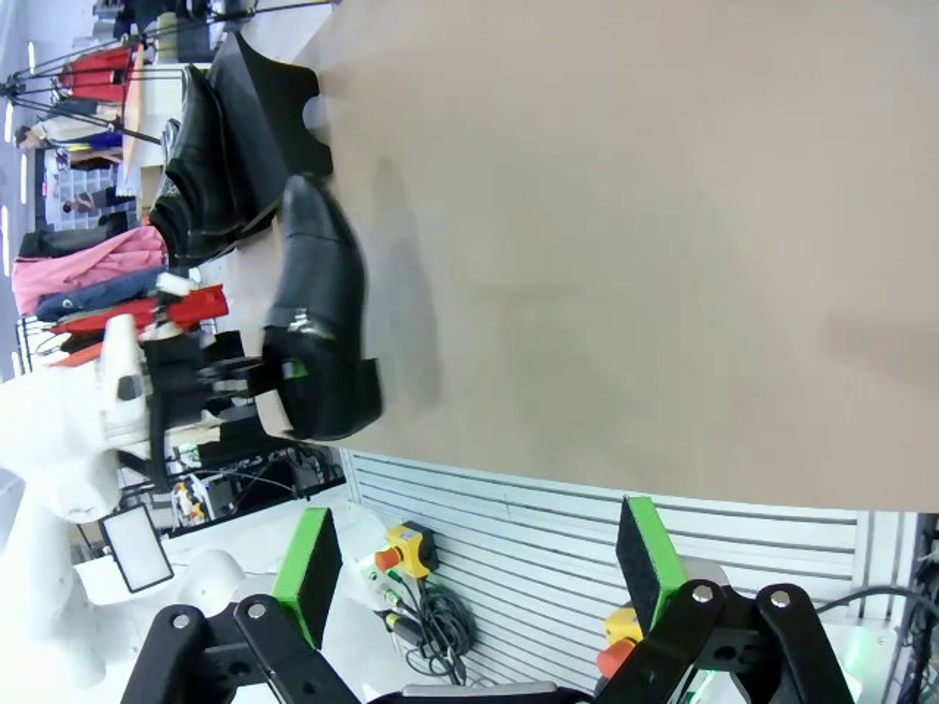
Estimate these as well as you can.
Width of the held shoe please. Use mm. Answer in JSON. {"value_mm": 95}
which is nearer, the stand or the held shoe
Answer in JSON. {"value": "held shoe"}
